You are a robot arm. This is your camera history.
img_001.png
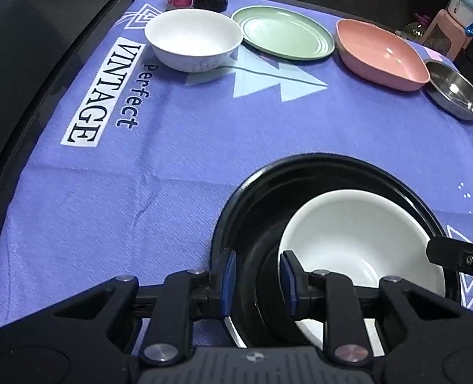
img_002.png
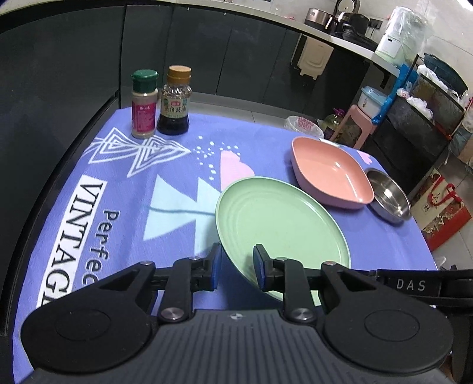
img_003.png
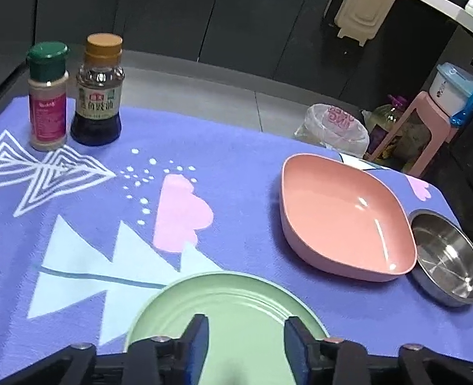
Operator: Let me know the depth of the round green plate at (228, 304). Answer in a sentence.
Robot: The depth at the round green plate at (228, 304) is 24.0 centimetres.
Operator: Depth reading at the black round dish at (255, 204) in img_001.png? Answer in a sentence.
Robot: The depth at the black round dish at (255, 204) in img_001.png is 19.3 centimetres.
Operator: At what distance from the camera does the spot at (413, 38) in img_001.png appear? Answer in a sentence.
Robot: The spot at (413, 38) in img_001.png appears at a camera distance of 119.9 centimetres.
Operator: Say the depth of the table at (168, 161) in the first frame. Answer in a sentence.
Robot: Along the camera's viewing axis, the table at (168, 161) in the first frame is 25.5 centimetres out.
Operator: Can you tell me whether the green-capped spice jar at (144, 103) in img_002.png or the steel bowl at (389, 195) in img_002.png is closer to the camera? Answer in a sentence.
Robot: Between the green-capped spice jar at (144, 103) in img_002.png and the steel bowl at (389, 195) in img_002.png, the one that comes first in depth is the green-capped spice jar.
